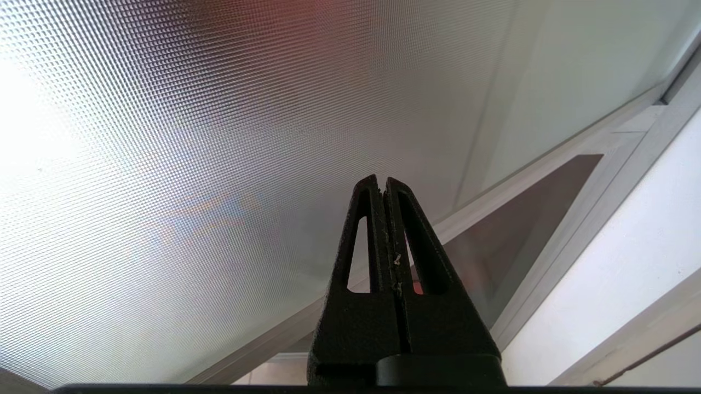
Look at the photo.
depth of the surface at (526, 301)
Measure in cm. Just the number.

78.0

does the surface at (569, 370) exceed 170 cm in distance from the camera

Nope

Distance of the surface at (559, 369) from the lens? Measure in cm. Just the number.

72.3

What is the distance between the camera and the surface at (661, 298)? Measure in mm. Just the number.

480

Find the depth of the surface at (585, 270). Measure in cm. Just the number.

64.1

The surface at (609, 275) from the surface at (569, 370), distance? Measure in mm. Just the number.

235

